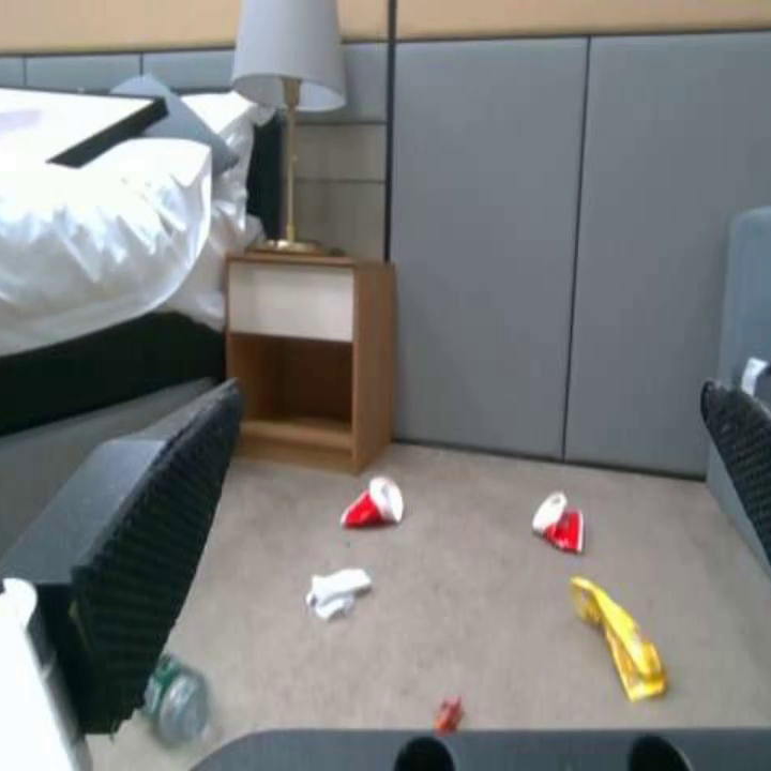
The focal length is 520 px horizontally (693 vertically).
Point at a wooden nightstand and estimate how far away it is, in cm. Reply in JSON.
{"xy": [311, 319], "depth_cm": 140.5}
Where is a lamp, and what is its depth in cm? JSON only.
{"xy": [289, 41], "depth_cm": 134.6}
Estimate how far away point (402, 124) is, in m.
1.596
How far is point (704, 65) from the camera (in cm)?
135.6
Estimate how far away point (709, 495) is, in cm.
143.1
